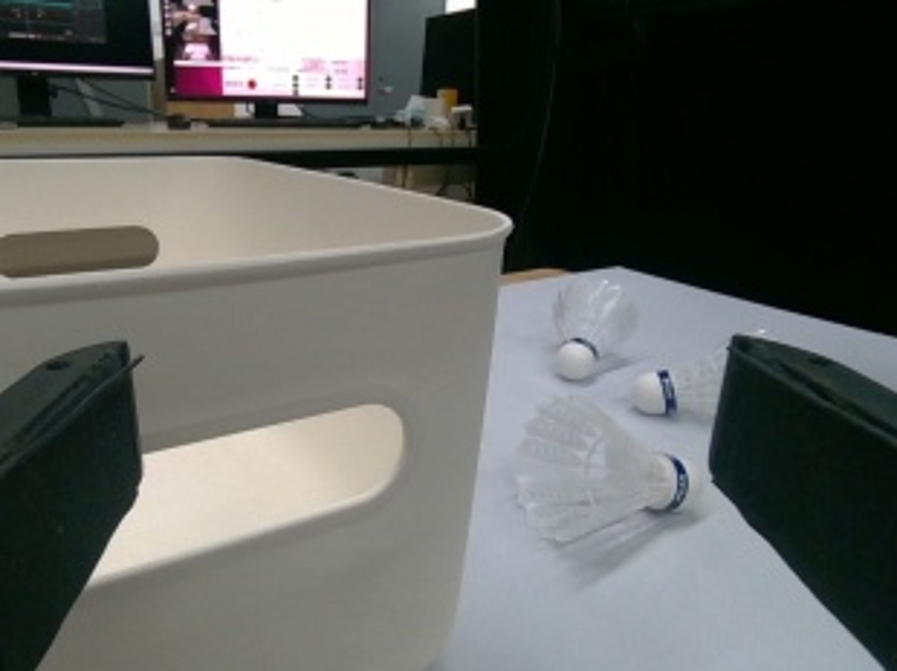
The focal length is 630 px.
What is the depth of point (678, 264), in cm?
144.5
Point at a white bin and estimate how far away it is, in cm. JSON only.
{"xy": [305, 316], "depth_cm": 12.7}
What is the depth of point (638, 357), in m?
0.485
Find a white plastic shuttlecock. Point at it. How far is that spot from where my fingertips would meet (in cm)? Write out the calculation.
Where the fingertips would meet: at (412, 368), depth ≈ 11.4 cm
White plastic shuttlecock: at (594, 308), depth ≈ 45.6 cm
Forward = object depth - fingertip depth = 45.6 - 11.4 = 34.2 cm
Right of the fingertips ≈ 16.1 cm
Down from the fingertips ≈ -2.1 cm
Straight-line distance = sqrt(forward^2 + right^2 + down^2) = sqrt(34.2^2 + 16.1^2 + (-2.1)^2) = 37.9 cm
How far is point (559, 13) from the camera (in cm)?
142.9
